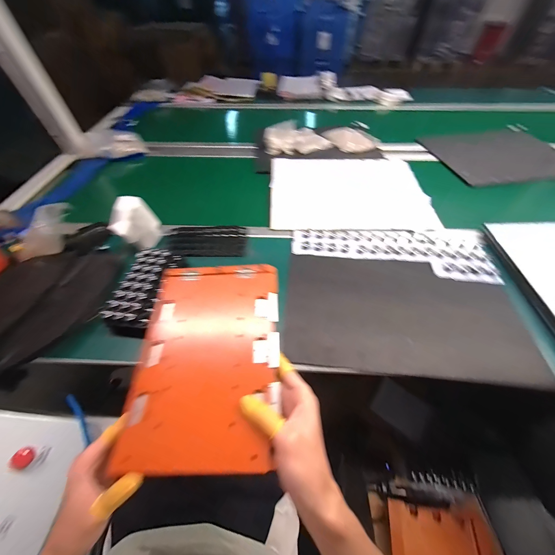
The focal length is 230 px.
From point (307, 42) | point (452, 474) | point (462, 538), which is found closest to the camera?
point (462, 538)

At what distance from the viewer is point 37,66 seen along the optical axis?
76.8cm

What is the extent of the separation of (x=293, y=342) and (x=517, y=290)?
1.659 feet

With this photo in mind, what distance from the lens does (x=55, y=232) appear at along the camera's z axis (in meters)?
0.56

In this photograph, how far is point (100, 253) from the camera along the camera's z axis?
57.4 cm

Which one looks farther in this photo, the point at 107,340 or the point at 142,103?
the point at 142,103

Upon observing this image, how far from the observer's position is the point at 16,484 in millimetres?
398

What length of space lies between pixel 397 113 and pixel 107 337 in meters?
1.58

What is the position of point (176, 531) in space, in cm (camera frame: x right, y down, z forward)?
(-17.3, 43.4, 40.2)

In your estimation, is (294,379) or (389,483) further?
(389,483)

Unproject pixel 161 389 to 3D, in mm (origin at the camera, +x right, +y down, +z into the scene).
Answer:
(-133, 129, 270)

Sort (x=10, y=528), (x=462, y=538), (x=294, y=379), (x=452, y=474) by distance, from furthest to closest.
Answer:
1. (x=452, y=474)
2. (x=462, y=538)
3. (x=10, y=528)
4. (x=294, y=379)

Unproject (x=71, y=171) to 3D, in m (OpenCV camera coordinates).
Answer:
(-0.744, -0.384, 0.849)

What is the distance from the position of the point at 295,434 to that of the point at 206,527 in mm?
376

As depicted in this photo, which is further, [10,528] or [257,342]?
[10,528]

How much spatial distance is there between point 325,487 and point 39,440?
53.1 cm

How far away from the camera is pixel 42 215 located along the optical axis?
0.52 m

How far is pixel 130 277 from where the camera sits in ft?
1.62

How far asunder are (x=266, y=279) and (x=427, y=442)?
0.88 m

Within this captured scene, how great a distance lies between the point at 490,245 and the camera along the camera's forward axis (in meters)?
0.60

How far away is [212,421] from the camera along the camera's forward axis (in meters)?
0.25

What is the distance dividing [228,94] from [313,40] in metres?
1.30

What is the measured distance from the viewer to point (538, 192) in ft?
3.00
